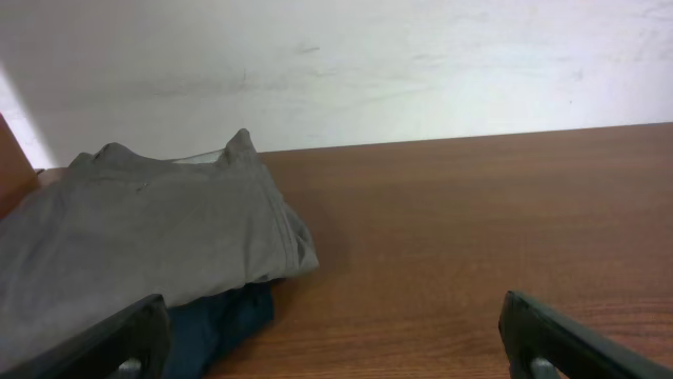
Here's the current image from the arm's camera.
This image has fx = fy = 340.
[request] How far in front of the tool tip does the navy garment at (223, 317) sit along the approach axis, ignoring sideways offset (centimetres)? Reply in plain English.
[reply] About 12.7 centimetres, forward only.
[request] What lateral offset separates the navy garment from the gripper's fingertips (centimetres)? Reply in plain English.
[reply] Close to 9.1 centimetres left.
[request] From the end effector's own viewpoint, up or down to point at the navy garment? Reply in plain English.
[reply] It has to go down to point at the navy garment.
